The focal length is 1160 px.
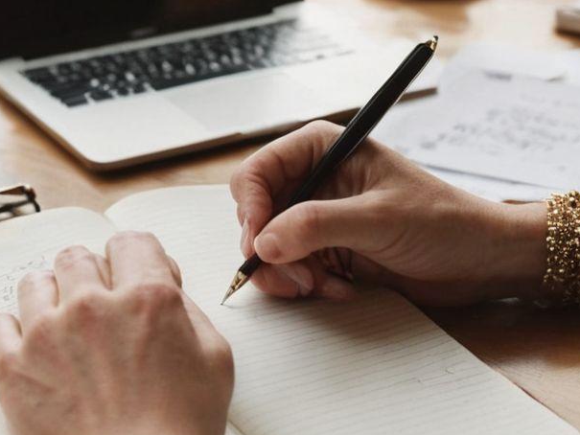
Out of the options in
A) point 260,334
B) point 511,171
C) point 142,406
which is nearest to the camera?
point 142,406

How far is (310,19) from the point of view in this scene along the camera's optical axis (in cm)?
140

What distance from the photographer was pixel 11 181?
3.51ft

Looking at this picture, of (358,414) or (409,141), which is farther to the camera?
(409,141)

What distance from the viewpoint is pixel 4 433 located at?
2.25 ft

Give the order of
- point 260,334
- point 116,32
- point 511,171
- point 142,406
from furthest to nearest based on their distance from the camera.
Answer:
point 116,32 → point 511,171 → point 260,334 → point 142,406

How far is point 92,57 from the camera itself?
1265 millimetres

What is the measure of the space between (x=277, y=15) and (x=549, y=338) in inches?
26.4

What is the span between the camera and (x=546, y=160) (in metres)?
1.10

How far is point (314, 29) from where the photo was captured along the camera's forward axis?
1.37 metres

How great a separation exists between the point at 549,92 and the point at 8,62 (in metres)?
0.57

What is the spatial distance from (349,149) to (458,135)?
295 mm

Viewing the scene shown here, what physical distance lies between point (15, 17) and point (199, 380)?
0.69m

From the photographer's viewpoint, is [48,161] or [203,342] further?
[48,161]

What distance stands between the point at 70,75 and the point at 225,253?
42 cm

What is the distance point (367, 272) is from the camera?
2.92 feet

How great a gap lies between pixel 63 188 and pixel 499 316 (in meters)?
0.42

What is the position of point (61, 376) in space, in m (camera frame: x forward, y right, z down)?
(0.68, -0.14, 0.09)

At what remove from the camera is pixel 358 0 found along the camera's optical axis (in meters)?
1.52

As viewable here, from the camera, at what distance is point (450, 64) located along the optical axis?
132 centimetres

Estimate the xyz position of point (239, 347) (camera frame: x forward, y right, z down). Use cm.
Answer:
(79, -3, 9)

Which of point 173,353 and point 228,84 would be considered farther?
point 228,84

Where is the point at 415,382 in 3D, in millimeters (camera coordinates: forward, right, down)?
(762, 82, 108)
